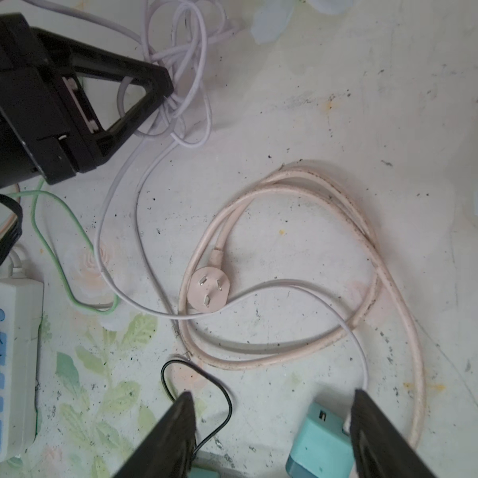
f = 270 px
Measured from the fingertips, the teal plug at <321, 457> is 5.2 in away.
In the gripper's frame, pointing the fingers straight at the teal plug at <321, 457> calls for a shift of 1.4 in right and 4.6 in down.
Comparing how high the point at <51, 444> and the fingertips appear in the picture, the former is lower.
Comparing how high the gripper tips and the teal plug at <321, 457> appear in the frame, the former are higher.
